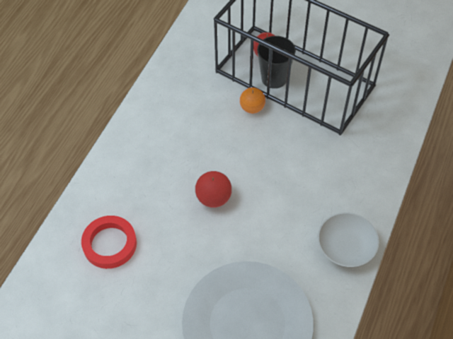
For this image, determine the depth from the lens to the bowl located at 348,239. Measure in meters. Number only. 1.47
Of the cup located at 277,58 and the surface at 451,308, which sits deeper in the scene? surface at 451,308
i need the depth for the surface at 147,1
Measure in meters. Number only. 3.00
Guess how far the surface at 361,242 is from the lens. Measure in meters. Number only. 1.46
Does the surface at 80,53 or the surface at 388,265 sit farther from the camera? surface at 80,53
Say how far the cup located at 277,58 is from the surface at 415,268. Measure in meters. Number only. 1.00
